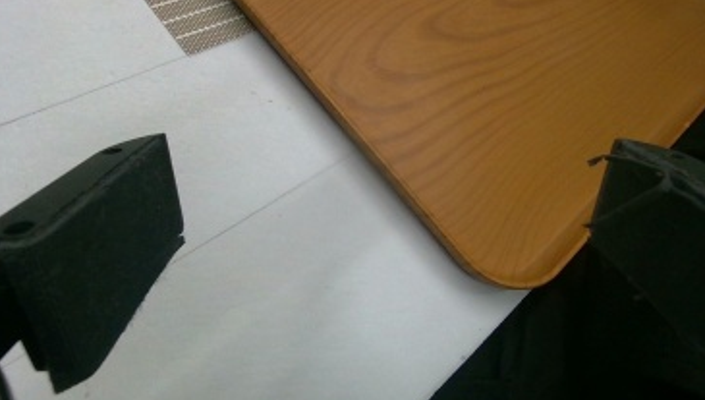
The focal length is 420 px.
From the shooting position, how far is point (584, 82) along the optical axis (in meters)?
0.271

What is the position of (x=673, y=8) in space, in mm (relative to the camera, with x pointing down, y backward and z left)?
(-157, -335, -264)

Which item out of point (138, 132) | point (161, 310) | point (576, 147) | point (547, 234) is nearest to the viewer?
point (161, 310)

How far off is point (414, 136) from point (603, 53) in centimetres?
17.5

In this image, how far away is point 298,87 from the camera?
222mm

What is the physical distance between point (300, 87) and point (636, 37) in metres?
0.262

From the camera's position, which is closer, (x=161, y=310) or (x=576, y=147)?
(x=161, y=310)

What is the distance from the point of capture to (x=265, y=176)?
19.5 cm

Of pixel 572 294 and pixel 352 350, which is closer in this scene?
pixel 352 350

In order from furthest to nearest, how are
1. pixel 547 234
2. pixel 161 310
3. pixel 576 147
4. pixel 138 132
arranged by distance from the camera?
pixel 576 147
pixel 547 234
pixel 138 132
pixel 161 310

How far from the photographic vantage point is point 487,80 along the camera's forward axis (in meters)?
0.249

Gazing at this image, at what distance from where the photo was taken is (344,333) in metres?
0.173

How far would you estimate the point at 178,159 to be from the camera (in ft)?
0.617

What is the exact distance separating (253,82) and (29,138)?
10.1 centimetres

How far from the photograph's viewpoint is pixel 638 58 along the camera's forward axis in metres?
0.295

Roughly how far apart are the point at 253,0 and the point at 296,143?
0.094m

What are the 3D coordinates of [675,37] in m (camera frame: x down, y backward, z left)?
(-0.126, -0.317, -0.251)

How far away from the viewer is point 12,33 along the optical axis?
0.194 metres

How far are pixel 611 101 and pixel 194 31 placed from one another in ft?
0.854

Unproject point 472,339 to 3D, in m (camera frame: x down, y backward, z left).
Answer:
(0.061, -0.184, -0.053)

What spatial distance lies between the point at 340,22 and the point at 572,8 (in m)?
0.184

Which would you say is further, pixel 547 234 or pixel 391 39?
pixel 391 39

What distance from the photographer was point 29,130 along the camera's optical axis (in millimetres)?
177
